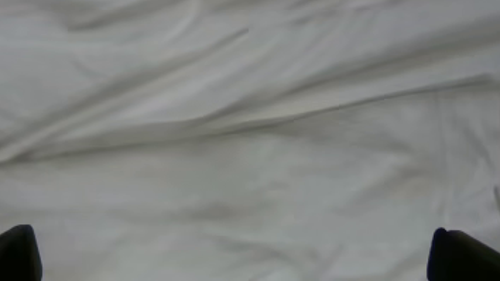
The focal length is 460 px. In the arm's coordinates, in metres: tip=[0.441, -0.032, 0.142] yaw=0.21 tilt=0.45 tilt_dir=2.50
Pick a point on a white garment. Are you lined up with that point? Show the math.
White garment: at (237, 91)
Going straight down, the gripper lands at: (334, 123)
Offset right in the picture ≈ -0.054 m
Offset up in the picture ≈ 0.015 m
Picture right, in the arm's axes = (cos(yaw), sin(yaw)) = (cos(0.21), sin(0.21)) = (0.978, 0.208)
Picture up, in the arm's axes = (-sin(yaw), cos(yaw)) = (-0.208, 0.978)
Move = offset right × picture right + offset up × picture up = -0.054 × (0.978, 0.208) + 0.015 × (-0.208, 0.978) = (-0.056, 0.003) m
New position = tip + move = (0.441, -0.032) + (-0.056, 0.003) = (0.385, -0.029) m
Length of the move = √((-0.056)² + 0.003²) = 0.056 m
Lined up (within 0.02 m)? 0.056 ≥ 0.02, so no
